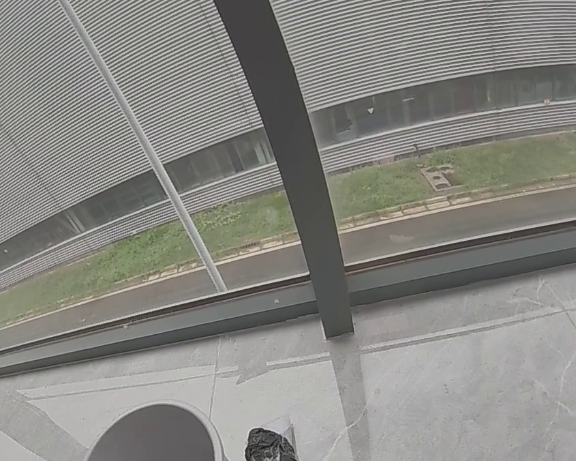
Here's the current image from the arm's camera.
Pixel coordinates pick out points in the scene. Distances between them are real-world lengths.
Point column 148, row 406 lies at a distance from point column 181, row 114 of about 20 inches.
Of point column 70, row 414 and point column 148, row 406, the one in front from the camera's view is point column 148, row 406.
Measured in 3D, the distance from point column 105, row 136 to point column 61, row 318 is 25 inches.
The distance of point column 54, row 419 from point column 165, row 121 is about 33 inches.
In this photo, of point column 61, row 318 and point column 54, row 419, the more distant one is point column 61, row 318.
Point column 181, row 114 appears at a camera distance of 26 inches.
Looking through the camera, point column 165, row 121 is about 26 inches away.
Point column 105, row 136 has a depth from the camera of 26 inches.
